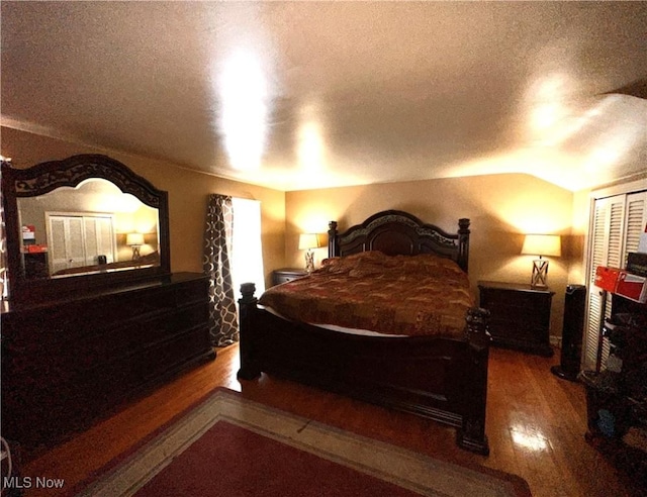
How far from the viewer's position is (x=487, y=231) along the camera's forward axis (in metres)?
3.55

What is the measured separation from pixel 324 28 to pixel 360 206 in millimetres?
3397

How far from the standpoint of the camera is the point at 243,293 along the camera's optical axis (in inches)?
101

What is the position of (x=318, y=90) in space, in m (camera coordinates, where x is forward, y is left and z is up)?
(1.40, 0.02, 0.84)

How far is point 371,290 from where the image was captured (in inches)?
103

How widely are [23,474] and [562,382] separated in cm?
410

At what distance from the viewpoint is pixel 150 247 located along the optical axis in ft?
9.09

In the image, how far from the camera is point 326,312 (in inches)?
89.0

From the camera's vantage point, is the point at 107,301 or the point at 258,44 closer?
the point at 258,44

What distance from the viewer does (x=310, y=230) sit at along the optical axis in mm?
4734

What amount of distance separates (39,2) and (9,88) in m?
0.90

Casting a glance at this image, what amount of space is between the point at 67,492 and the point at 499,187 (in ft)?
15.6

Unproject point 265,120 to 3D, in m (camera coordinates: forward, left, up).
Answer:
(1.80, 0.40, 0.88)

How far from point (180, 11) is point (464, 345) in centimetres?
223

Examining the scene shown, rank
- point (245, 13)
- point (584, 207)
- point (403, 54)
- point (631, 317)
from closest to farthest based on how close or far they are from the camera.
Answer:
point (245, 13) < point (403, 54) < point (631, 317) < point (584, 207)

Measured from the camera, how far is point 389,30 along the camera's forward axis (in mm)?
974

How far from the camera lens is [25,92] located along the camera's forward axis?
143cm

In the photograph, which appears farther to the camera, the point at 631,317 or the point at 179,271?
the point at 179,271

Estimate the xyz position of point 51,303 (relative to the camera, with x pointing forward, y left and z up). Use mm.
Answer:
(1805, 1872, -379)

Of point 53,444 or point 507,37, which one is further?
point 53,444

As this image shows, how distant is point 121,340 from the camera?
215 cm

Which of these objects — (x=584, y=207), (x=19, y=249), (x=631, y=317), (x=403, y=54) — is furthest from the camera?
(x=584, y=207)

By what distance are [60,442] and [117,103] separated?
2255 mm
